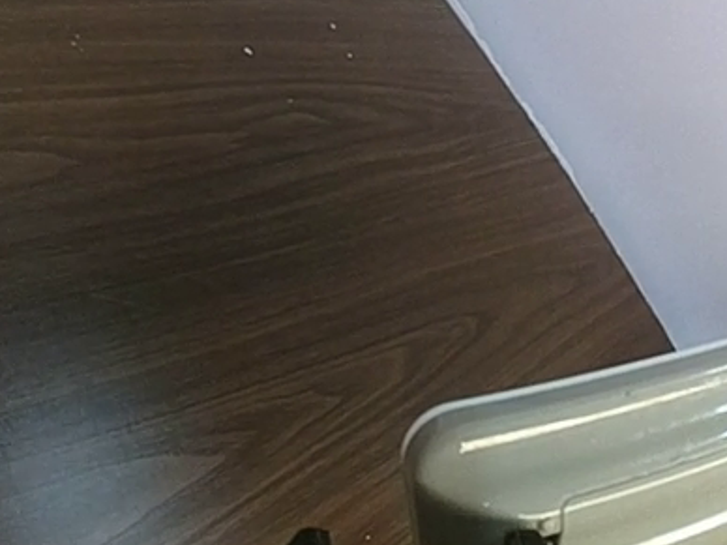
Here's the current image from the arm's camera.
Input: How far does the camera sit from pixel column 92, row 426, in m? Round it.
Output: It's about 0.28 m away.
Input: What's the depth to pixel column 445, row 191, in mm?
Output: Roughly 510 mm.
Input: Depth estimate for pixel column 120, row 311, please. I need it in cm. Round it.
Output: It's about 31 cm away.
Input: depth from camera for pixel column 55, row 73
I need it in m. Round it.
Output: That's 0.36 m.
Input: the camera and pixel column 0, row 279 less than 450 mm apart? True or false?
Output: True
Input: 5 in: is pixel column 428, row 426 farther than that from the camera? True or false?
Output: False
